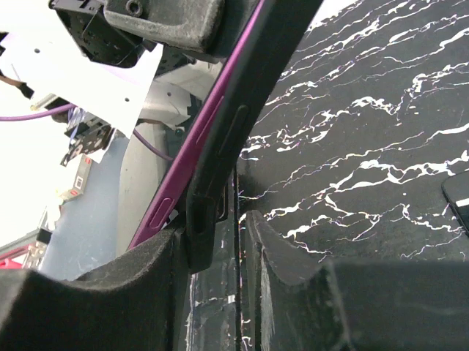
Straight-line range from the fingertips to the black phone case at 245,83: 8.8 cm.
